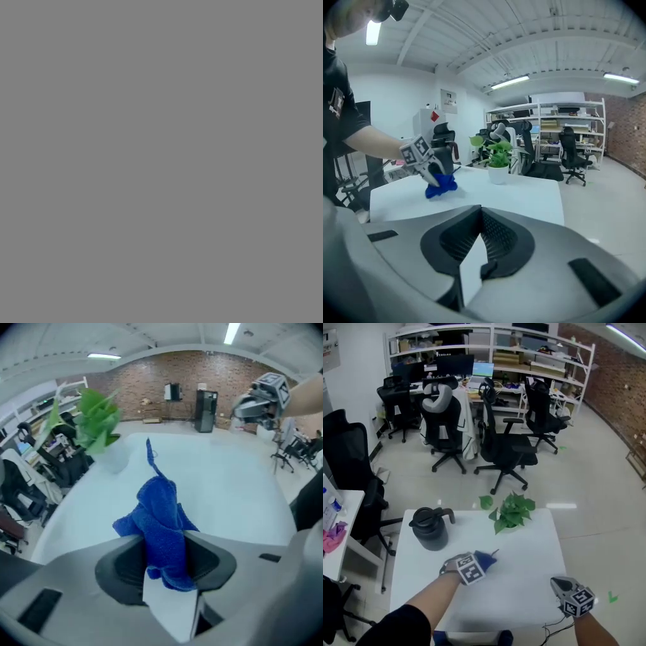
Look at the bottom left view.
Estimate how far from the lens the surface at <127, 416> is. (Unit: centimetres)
~343.9cm.

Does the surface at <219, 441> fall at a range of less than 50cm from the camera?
Yes.

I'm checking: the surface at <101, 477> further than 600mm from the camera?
No.

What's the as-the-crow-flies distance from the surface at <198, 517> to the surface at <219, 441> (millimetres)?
~343mm.

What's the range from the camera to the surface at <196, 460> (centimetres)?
~26.1cm.

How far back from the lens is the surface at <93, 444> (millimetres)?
~163mm.

